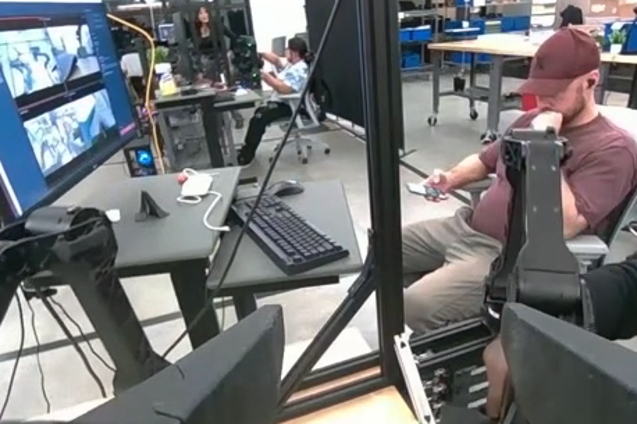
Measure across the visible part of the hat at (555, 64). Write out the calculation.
Real size ≈ 13.8 cm
Edge pixels: (542, 44), (568, 83)
Size in pixels = √((568 - 542)² + (83 - 44)²) = 47 px
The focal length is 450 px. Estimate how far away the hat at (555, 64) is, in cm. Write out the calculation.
Depth = focal length × real size / size in pixels = 450 × 13.8 / 47 = 132.1 cm
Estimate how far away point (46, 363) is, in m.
2.13
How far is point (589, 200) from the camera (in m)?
1.29
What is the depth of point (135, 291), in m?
2.66
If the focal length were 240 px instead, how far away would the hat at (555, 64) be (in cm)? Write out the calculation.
Depth = focal length × real size / size in pixels = 240 × 13.8 / 47 = 70.5 cm
